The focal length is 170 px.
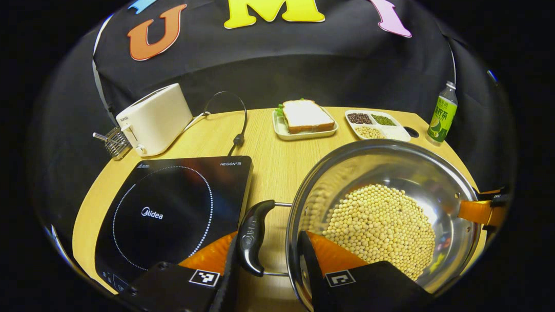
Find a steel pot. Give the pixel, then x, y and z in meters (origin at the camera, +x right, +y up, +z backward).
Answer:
(412, 167), at (0.194, -0.015, -0.176)

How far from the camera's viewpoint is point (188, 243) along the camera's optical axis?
0.130m

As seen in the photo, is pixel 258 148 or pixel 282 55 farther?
pixel 282 55

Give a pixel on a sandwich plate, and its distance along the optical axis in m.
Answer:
(305, 117), 0.346 m

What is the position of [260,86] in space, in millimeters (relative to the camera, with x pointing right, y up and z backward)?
(-59, 269, -509)

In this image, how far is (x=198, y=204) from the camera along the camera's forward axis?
171 millimetres

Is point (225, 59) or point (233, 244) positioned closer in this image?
point (233, 244)

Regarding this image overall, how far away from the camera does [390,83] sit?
441 mm

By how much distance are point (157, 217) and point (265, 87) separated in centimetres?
51.5

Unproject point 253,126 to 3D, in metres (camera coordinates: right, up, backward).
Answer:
(-0.061, 0.085, -0.409)

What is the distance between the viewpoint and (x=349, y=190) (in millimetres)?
197

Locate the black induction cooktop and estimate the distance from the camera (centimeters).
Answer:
[171,212], 16.1 centimeters

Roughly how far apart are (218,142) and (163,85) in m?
0.414

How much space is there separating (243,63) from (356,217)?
554 millimetres

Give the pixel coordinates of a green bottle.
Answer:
[443, 115]

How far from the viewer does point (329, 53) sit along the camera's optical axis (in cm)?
42.1

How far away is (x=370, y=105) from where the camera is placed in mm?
534

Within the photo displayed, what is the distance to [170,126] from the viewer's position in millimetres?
372

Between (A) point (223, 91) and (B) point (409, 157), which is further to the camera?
(A) point (223, 91)

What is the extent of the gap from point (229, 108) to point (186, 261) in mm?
562

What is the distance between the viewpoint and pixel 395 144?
0.177 m

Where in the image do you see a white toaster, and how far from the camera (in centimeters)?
[156, 117], 31.2 centimeters
